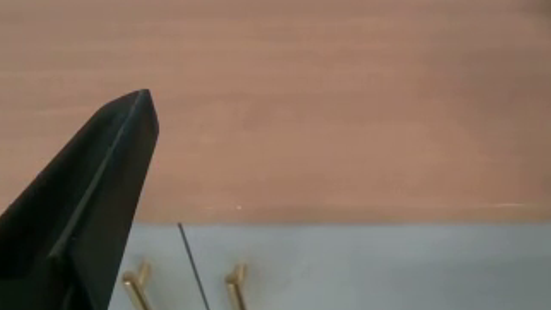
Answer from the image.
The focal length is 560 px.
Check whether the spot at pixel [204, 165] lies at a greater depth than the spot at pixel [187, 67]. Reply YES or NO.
NO.
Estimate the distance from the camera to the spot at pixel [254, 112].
46.5 centimetres.
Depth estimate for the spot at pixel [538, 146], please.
41.1 centimetres.
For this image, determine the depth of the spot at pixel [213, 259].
46.7 centimetres.
